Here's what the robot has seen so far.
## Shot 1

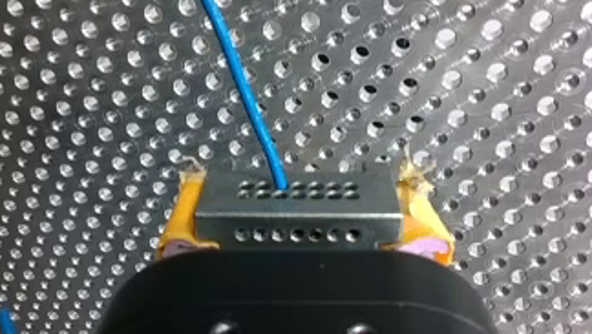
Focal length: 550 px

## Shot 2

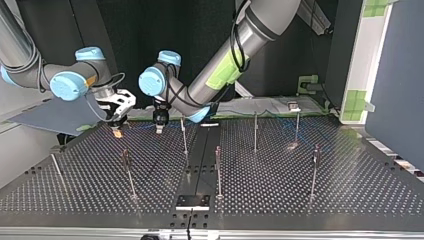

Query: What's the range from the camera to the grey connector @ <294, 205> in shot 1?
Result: Depth: 11.4 cm.
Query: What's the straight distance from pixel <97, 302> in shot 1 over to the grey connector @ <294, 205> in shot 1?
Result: I get 34.3 cm.
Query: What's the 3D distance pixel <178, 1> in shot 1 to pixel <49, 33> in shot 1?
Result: About 8.2 cm, straight-line.
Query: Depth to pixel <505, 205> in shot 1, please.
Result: I'd estimate 28.5 cm.
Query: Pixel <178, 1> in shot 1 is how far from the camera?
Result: Close to 27.3 cm.
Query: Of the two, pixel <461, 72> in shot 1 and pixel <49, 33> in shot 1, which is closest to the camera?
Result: That's pixel <461, 72> in shot 1.
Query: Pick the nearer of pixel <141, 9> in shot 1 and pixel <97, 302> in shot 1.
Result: The nearer one is pixel <141, 9> in shot 1.
